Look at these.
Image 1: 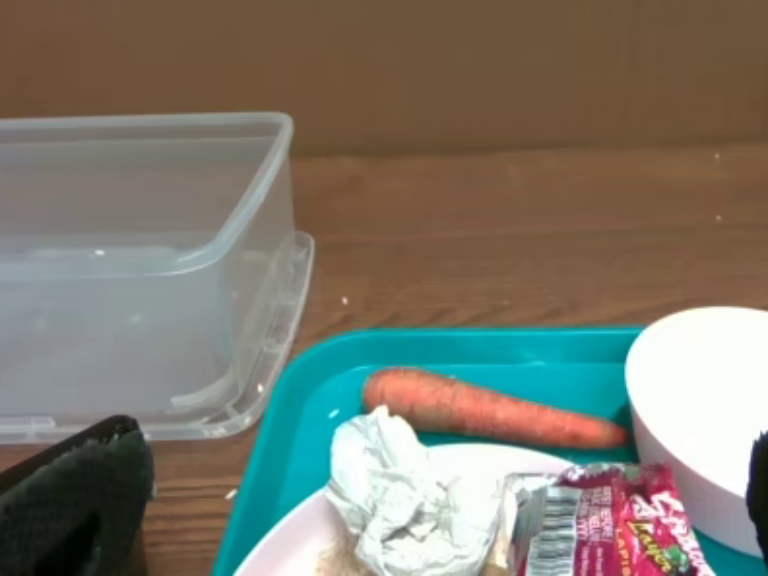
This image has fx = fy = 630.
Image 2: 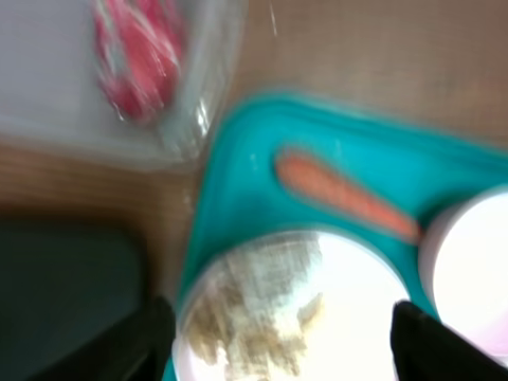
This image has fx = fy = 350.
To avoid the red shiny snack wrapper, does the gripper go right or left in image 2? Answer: right
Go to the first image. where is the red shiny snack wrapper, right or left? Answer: right
